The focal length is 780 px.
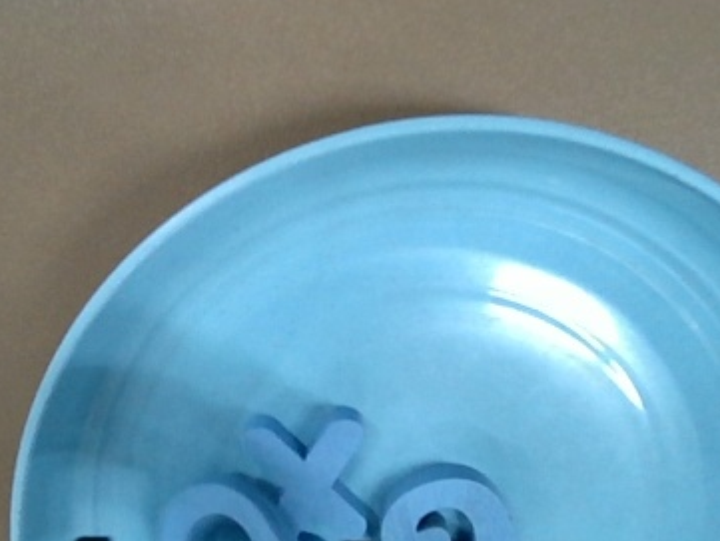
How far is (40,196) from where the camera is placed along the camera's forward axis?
0.180 meters

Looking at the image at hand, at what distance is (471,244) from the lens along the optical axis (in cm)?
17.9

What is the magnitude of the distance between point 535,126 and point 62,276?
0.114 meters

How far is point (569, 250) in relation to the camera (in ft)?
0.590

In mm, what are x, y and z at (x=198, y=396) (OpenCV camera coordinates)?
(-39, 30, 183)

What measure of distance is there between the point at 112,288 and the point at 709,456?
5.73 inches

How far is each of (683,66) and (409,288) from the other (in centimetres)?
8.0

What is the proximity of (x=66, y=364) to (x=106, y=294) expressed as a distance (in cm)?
1.8

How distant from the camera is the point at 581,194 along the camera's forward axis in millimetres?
172

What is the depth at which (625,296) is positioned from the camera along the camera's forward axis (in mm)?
184

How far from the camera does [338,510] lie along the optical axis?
186 millimetres

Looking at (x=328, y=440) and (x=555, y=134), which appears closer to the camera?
(x=555, y=134)

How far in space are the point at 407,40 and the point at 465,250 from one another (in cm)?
4.9

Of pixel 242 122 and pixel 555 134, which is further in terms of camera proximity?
pixel 242 122

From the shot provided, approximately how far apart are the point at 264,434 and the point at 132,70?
0.091 m

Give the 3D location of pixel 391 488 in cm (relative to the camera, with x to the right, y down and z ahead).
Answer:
(0.8, 5.4, 19.1)

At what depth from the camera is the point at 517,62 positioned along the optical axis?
0.603 ft

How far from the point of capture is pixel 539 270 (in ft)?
0.599

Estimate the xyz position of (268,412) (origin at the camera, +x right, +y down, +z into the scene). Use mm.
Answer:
(-23, 35, 187)

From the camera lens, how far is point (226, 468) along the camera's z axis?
188 millimetres

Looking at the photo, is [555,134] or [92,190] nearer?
[555,134]
